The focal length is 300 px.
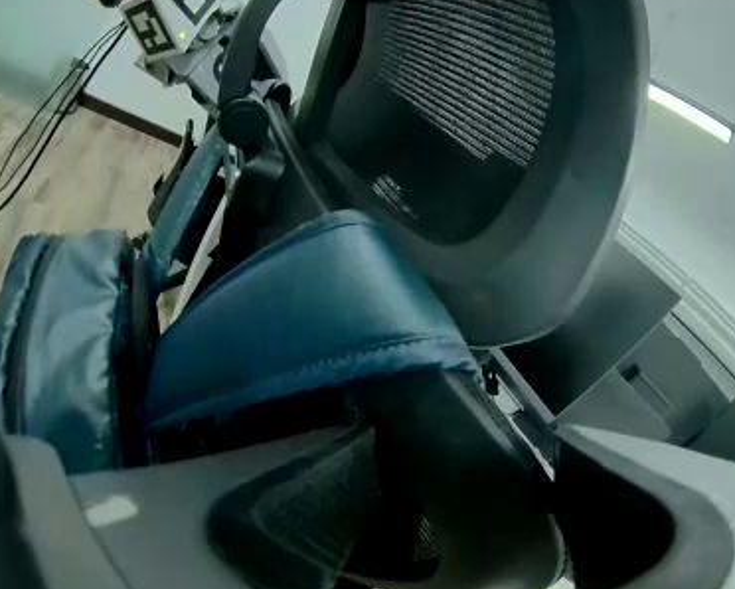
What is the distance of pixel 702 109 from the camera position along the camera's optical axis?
1006 millimetres

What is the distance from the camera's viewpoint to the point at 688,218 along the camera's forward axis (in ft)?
6.27

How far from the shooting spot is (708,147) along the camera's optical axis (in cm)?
137.6

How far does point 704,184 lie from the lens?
5.360ft

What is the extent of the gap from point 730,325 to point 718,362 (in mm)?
402

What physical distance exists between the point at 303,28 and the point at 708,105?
3.41 meters

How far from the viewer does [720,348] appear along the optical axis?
151.2 centimetres

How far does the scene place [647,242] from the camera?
2.21 m

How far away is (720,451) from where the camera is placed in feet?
1.19

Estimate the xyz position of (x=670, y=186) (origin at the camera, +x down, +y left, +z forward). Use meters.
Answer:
(-1.221, -3.224, 2.041)

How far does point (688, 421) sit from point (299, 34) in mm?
3030

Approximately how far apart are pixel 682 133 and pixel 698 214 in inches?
36.89

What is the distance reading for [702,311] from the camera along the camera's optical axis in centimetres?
169.1

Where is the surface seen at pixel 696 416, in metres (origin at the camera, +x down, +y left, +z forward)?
(0.363, -0.863, 0.463)

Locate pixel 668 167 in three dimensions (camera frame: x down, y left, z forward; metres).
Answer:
(-1.414, -3.111, 1.958)

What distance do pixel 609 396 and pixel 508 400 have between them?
0.24 m

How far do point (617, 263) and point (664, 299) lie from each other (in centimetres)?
10.7

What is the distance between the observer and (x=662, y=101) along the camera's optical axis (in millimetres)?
1287
